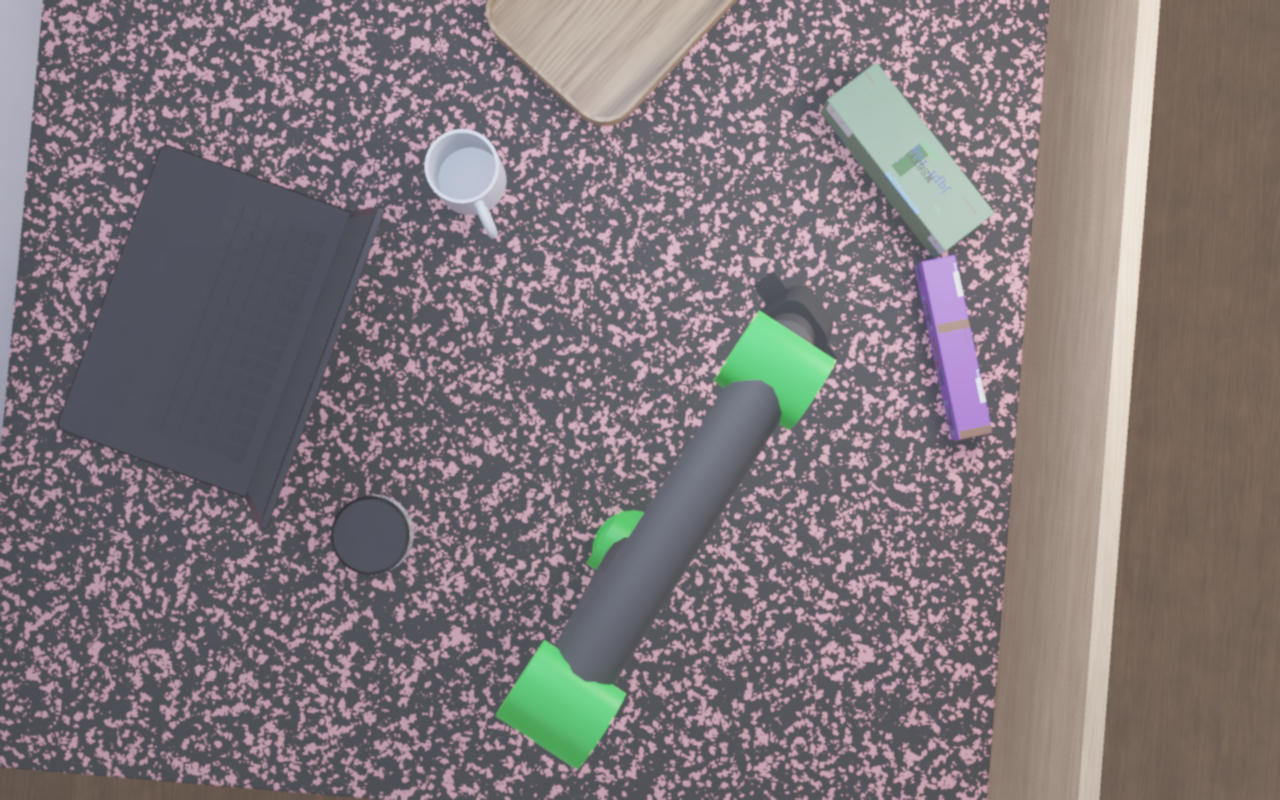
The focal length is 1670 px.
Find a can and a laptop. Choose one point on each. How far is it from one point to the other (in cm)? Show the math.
Can: pixel (372, 534), depth ≈ 177.2 cm
Laptop: pixel (219, 326), depth ≈ 180.1 cm
Gap in the image plane ≈ 28.0 cm
Depth gap = 180.1 - 177.2 = 2.9 cm
Straight-line distance = √(gap in the image plane² + depth gap²) = √(28.0² + 2.9²) = 28.1 cm
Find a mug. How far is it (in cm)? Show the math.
Pixel: (466, 174)
Edges: (435, 141), (497, 202)
Span in the image = √((497 - 435)² + (202 - 141)²) = 87 px
Actual span ≈ 9.1 cm
Distance = focal length · actual span / span in the image = 1670 · 9.1 / 87 = 174.7 cm
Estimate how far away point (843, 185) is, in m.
1.816
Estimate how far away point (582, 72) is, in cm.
181.7
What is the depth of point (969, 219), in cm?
174.3
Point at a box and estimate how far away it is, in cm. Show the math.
Pixel: (953, 348)
Edges: (934, 259), (971, 436)
Span in the image = √((971 - 934)² + (436 - 259)²) = 181 px
Actual span ≈ 19.2 cm
Distance = focal length · actual span / span in the image = 1670 · 19.2 / 181 = 177.1 cm
